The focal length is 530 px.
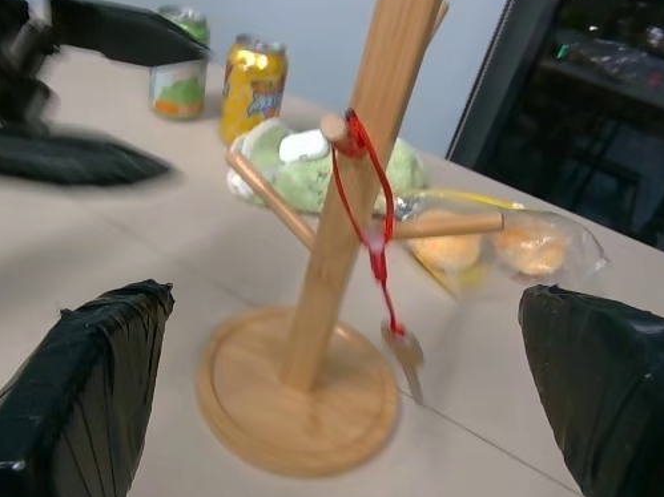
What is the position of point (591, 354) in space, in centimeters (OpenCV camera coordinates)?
(3.9, 1.6, 8.2)

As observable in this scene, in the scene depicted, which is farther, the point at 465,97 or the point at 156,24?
the point at 465,97

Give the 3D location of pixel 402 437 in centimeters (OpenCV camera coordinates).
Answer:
(4.1, 11.2, 31.3)

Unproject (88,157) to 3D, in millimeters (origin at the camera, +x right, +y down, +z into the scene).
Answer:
(-83, -31, 173)

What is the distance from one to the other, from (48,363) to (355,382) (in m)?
0.276

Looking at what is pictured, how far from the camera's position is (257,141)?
1.722ft

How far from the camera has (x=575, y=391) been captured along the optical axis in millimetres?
86

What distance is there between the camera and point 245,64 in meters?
0.513

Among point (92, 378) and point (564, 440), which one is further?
point (564, 440)

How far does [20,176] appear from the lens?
0.175 meters

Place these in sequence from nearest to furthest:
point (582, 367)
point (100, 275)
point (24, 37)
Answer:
point (582, 367) < point (24, 37) < point (100, 275)

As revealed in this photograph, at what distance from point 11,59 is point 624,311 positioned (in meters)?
0.214

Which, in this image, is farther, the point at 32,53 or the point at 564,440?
the point at 32,53

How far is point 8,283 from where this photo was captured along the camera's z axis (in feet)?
1.061

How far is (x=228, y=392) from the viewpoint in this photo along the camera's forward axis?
0.294 m

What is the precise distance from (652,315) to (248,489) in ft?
0.759

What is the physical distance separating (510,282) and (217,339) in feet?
0.898

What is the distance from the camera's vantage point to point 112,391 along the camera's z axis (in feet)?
0.232

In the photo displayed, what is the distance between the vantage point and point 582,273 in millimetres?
475

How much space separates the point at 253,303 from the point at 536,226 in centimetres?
26.7

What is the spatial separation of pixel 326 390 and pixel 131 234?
0.654 feet

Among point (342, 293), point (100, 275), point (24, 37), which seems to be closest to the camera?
point (24, 37)

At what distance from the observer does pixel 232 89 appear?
526mm
